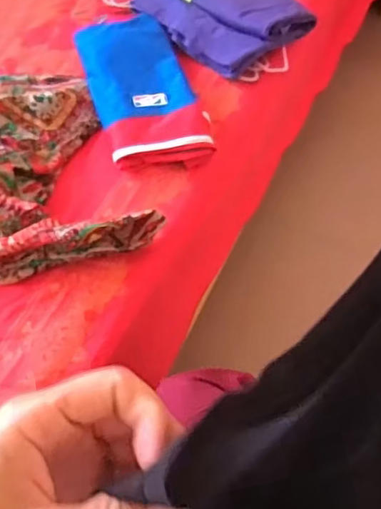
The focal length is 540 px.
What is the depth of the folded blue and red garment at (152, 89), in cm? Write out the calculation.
Edge pixels: (118, 21), (168, 162)
Real span ≈ 21.0 cm
Span in pixels = √((168 − 118)² + (162 − 21)²) = 150 px
Distance = focal length × real span / span in pixels = 540 × 21.0 / 150 = 75.6 cm
